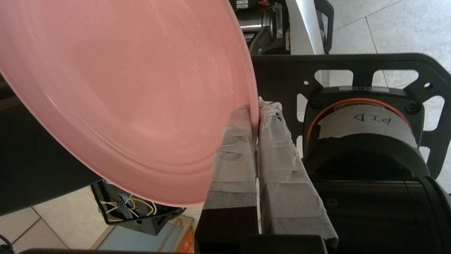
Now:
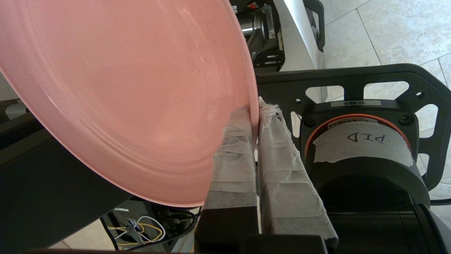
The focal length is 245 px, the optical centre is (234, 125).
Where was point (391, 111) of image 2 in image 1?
[398, 98]
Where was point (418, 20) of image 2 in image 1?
[425, 34]
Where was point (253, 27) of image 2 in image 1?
[261, 24]
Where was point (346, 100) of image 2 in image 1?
[354, 86]
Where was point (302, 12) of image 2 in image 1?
[312, 14]
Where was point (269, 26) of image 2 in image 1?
[278, 25]
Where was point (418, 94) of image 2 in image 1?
[426, 84]
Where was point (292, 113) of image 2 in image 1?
[299, 95]
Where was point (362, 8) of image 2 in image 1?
[371, 18]
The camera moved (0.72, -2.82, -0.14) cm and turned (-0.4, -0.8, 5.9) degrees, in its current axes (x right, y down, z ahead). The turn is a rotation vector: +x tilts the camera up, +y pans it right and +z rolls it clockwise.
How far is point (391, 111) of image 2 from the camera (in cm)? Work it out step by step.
Same point in image 1: (398, 98)
Lens distortion: small
Without the rotation = (398, 98) rotated by (0.4, 0.8, -5.9) degrees = (399, 79)
Disparity in y = 79 - 111 = -32 px
Pixels from centre = 79 - 125 = -46 px
Depth = (focal length * move down - pixels from centre * move ahead) / disparity = (245 * (-2.82) - (-46) * (-0.14)) / (-32) = (-690.9 - 6.44) / (-32) = -697.34 / (-32) = 21.8 cm
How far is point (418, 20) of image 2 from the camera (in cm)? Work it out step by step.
Same point in image 1: (425, 34)
Lens distortion: small
Without the rotation = (425, 34) rotated by (0.4, 0.8, -5.9) degrees = (420, 11)
Disparity in y = 11 - 20 = -9 px, too small to triangulate
Depth by eye ~ 86.8 cm
